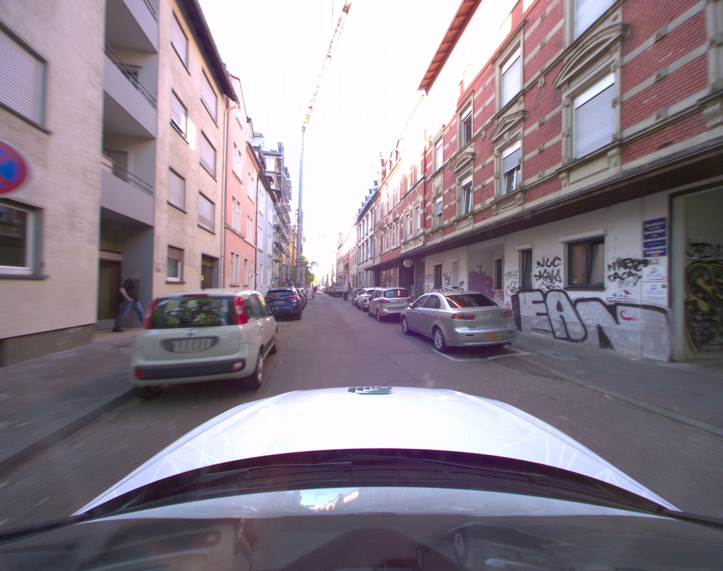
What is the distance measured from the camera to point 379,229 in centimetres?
2920

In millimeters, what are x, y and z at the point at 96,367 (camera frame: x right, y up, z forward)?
(-4800, -1457, 4801)

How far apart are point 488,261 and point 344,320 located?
23.7 feet

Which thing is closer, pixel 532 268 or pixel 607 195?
pixel 607 195

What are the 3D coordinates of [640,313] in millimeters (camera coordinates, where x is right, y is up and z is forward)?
(5933, -637, 5861)

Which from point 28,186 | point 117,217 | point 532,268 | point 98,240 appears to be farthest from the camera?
point 532,268

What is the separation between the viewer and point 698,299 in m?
5.62

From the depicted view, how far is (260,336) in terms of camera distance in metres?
4.25

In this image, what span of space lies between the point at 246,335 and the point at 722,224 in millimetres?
9653

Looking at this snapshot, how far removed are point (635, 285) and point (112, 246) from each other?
45.1ft

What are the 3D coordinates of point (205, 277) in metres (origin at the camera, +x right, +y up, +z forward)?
(-8.13, 0.33, 13.62)

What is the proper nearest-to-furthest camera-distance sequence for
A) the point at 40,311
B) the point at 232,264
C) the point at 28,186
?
the point at 28,186 → the point at 40,311 → the point at 232,264

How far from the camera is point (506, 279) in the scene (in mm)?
9927

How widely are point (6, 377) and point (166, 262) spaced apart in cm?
591

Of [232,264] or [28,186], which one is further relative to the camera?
[232,264]

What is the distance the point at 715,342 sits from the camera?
567cm

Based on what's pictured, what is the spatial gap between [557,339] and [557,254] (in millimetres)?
2414

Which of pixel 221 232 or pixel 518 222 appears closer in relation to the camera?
pixel 518 222

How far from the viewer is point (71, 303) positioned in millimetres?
5745

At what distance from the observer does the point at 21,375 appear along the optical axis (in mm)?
4216

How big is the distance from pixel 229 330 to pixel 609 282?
8.22 metres

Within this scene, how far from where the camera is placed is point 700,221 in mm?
5620

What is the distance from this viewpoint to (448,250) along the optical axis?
46.7 feet
